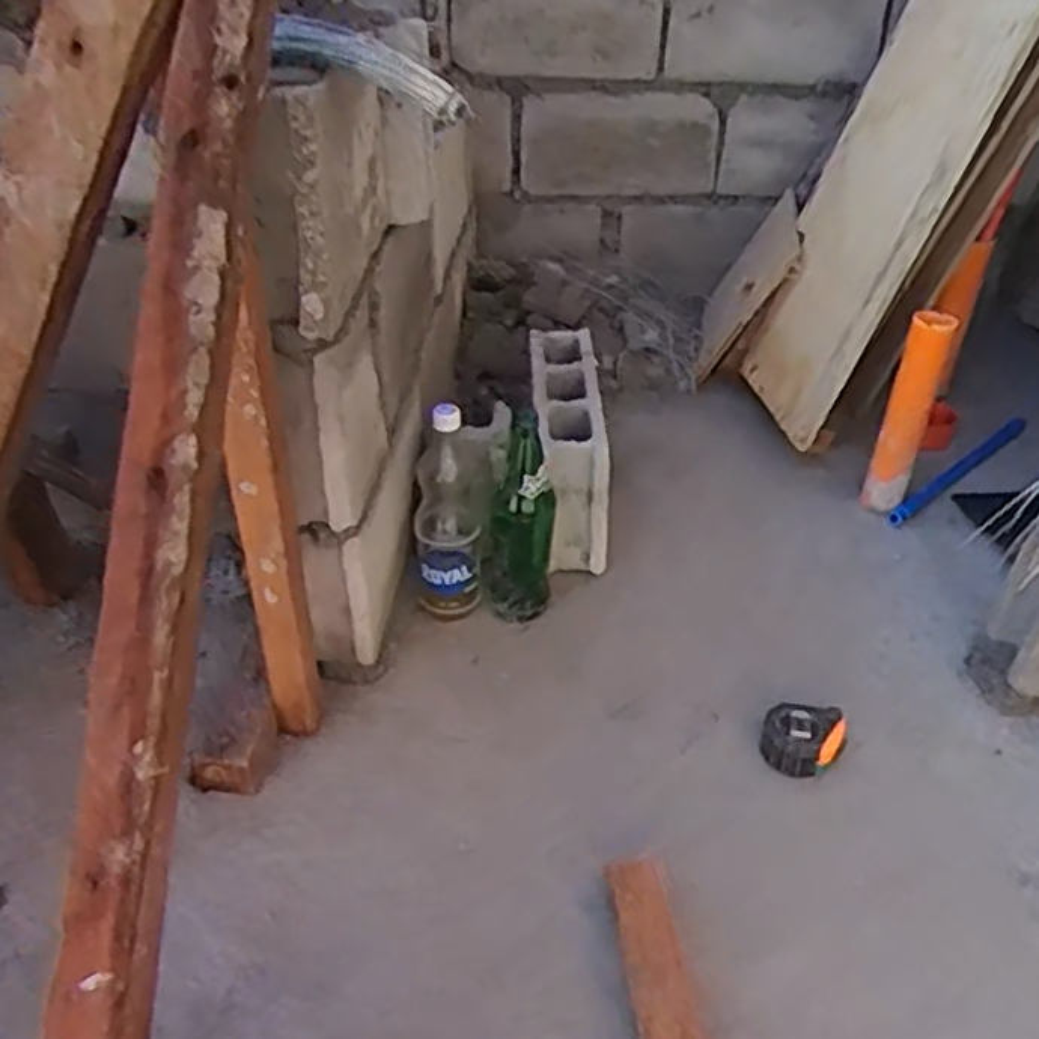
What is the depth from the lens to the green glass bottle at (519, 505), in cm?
115.8
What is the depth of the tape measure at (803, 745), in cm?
102.5
